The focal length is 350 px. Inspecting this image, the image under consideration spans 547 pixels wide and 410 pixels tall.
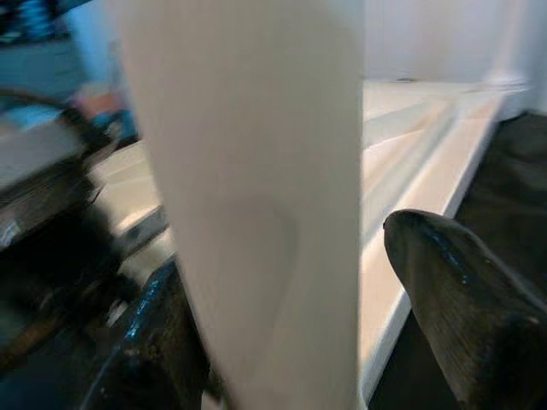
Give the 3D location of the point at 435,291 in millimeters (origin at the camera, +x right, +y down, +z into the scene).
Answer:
(32, 18, 68)

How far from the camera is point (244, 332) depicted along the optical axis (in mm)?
66

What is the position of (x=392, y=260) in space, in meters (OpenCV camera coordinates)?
(0.030, 0.015, 0.086)

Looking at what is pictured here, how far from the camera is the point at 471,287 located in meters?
0.063

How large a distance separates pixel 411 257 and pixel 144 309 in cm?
5.7

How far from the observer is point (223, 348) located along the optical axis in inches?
2.61

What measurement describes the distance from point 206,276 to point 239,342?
1.5 cm

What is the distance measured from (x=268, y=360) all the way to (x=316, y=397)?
16 mm

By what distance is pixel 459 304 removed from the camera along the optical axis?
0.063 meters

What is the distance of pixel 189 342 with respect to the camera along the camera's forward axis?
6.4cm

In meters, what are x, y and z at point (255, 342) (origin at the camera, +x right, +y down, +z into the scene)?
(-0.004, 0.027, 0.067)

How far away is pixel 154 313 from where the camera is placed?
61 mm

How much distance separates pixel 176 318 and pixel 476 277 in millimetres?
56

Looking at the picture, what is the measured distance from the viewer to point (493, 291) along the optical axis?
2.42 inches

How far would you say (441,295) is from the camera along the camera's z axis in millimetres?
67

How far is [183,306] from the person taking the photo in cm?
6.4
